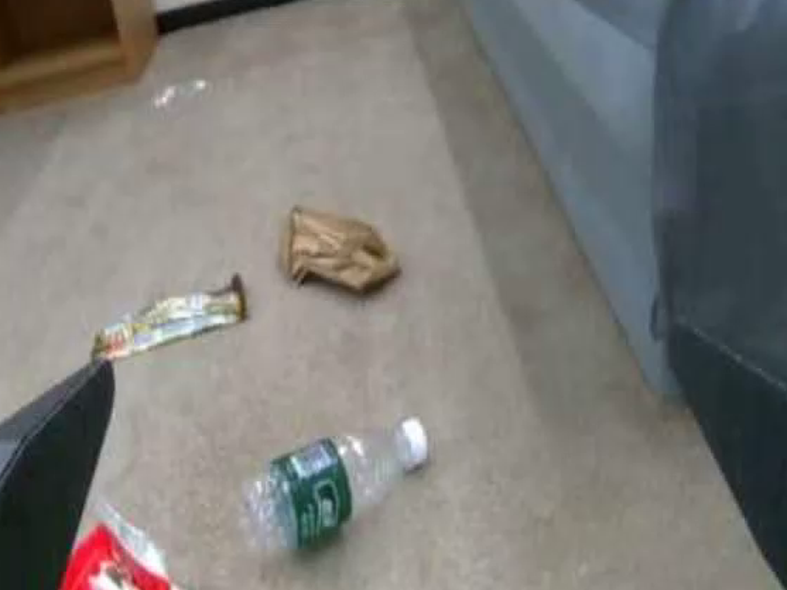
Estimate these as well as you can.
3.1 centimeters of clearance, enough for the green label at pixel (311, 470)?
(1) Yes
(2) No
2
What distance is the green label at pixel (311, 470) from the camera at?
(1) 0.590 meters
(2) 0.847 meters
1
